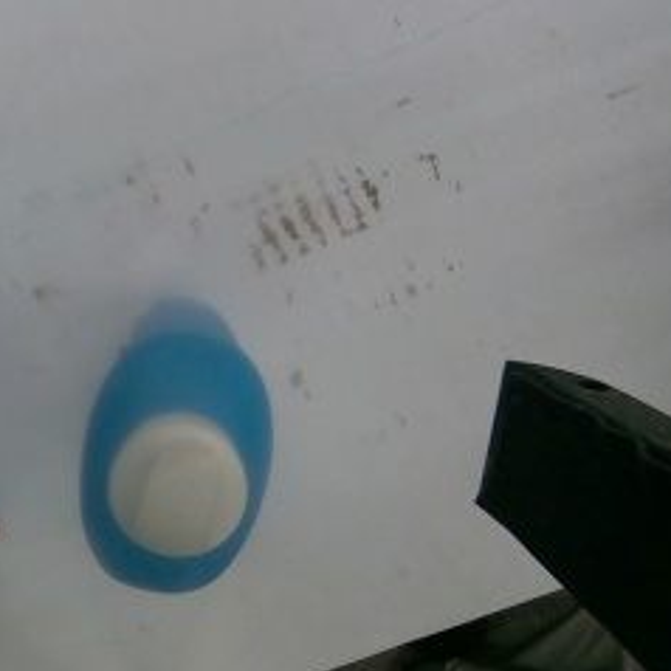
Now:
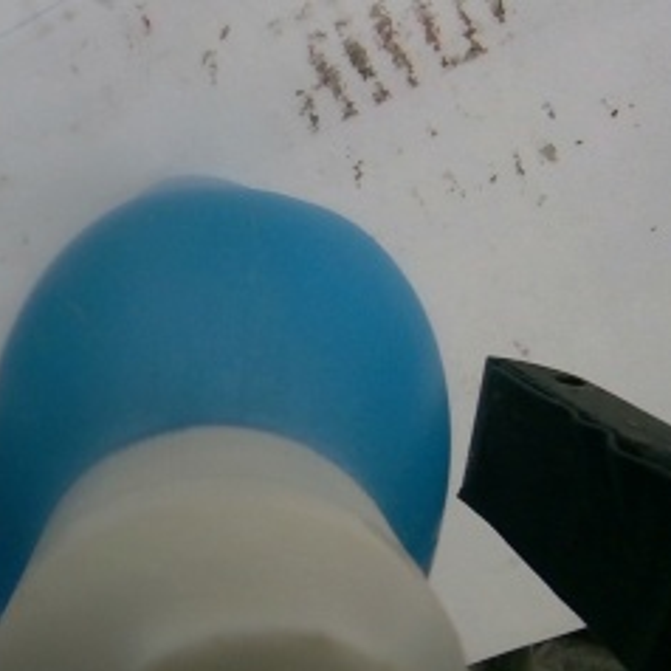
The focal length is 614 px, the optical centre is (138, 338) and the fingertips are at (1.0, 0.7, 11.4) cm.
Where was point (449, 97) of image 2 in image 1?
[347, 253]
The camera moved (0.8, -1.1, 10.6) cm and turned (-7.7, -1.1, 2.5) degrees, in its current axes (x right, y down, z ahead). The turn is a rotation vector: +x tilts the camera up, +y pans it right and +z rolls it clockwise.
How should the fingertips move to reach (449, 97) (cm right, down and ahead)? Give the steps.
Same point in image 1: (347, 253)
Lens distortion: small
Corrected for the turn = (347, 253) rotated by (7.7, 1.1, -2.5) degrees = (361, 156)
Disparity in x = 361 - 449 = -88 px
Pixels from centre = 361 - 138 = 223 px
Depth = (focal length * move right - pixels from centre * move ahead) / disparity = (614 * 0.8 - 223 * 10.6) / (-88) = (491.2 - 2363.8) / (-88) = -1872.6 / (-88) = 21.3 cm
Right of the camera = (x - centre x) * depth / focal length = (449 - 138) * 21.3 / 614 = 10.8 cm
Down from the camera = (y - centre y) * depth / focal length = (97 - 338) * 21.3 / 614 = -8.4 cm
Offset = (right, down, depth) - fingertips = (10.8, -8.4, 21.3) - (1.0, 0.7, 11.4) = (9.8, -9.1, 9.9) cm
If I closed now, would that point be between the fingertips? no
